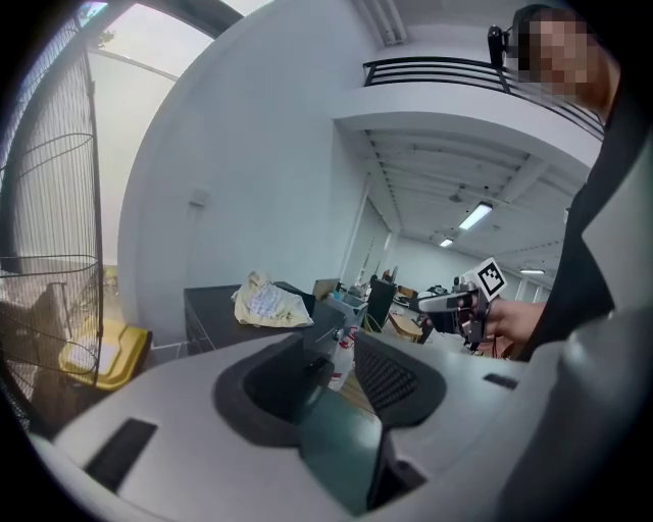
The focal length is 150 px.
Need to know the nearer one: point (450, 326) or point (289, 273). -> point (450, 326)
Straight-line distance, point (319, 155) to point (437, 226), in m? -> 4.14 meters
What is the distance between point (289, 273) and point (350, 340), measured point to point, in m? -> 0.83 meters
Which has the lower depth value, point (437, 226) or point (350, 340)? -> point (350, 340)
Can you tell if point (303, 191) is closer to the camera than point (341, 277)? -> yes
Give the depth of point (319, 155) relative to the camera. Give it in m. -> 1.24 meters
